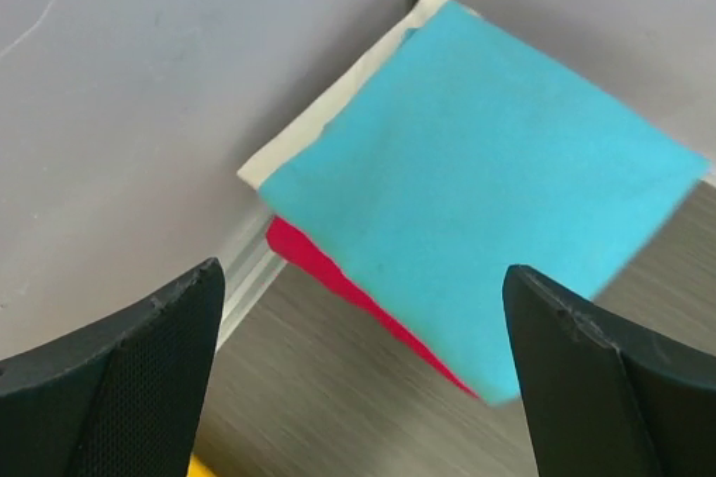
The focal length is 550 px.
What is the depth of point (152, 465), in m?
0.099
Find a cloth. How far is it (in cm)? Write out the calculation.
Pixel: (474, 161)
Edges: (364, 84), (602, 286)
Size in pixels = √((602 − 364)² + (286 − 84)²) = 312 px
Actual size ≈ 23.2 cm
Distance = focal length × actual size / size in pixels = 550 × 23.2 / 312 = 40.9 cm
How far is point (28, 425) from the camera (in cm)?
6.3
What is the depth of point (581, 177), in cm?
38.1
